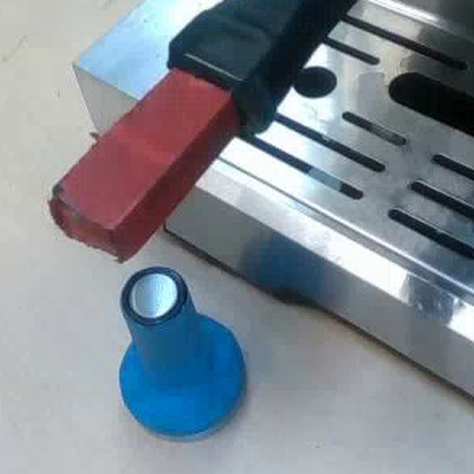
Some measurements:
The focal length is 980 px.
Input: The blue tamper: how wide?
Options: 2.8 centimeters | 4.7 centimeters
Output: 4.7 centimeters
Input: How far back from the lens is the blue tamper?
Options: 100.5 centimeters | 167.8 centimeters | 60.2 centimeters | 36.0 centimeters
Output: 36.0 centimeters
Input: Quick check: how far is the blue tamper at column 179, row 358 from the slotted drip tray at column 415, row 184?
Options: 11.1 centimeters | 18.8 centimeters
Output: 11.1 centimeters
